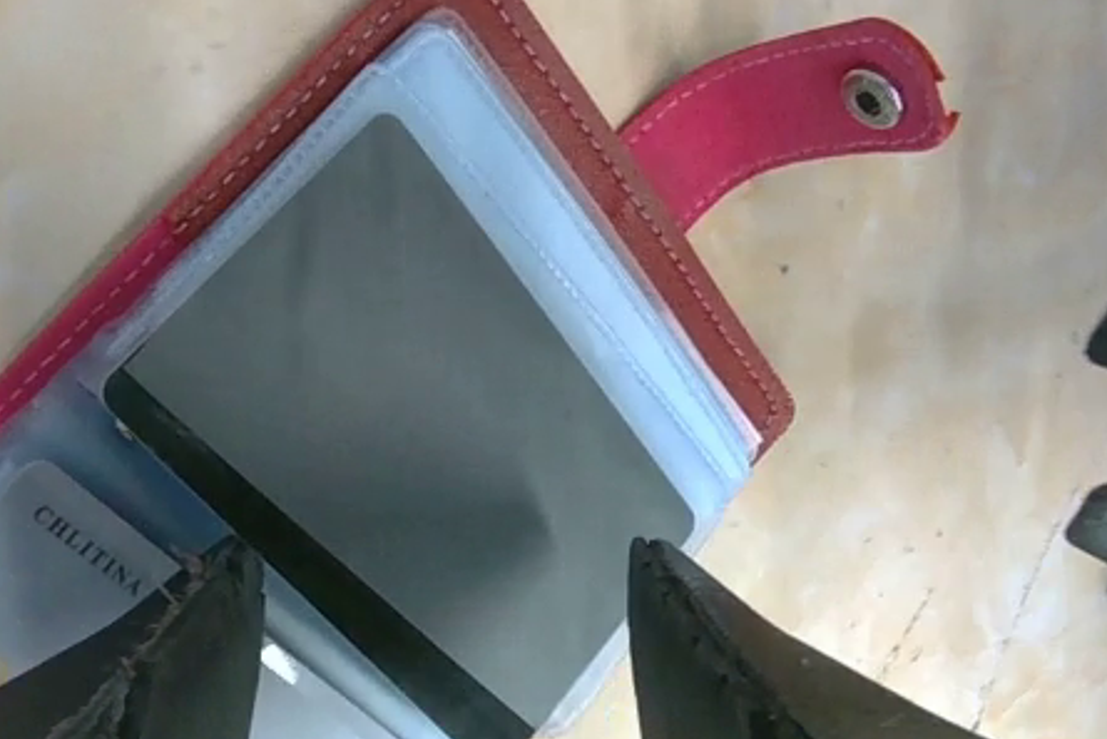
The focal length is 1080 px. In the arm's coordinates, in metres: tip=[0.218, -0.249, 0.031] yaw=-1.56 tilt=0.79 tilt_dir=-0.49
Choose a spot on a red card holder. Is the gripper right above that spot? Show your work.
Red card holder: pixel (757, 110)
Spot straight below the gripper: (419, 551)
Error right in the image ≈ 0.052 m
Error up in the image ≈ 0.063 m
Image right, in the arm's axes = (cos(yaw), sin(yaw)) = (cos(-1.56), sin(-1.56)) = (0.011, -1.000)
Image up, in the arm's axes = (-sin(yaw), cos(yaw)) = (1.000, 0.011)
Move = error right × image right + error up × image up = 0.052 × (0.011, -1.000) + 0.063 × (1.000, 0.011) = (0.064, -0.051) m
Goal = tip + move = (0.218, -0.249) + (0.064, -0.051) = (0.282, -0.300) m
Distance to move = √(0.064² + (-0.051)²) = 0.082 m
Lined up (within 0.02 m)? 0.082 ≥ 0.02, so no
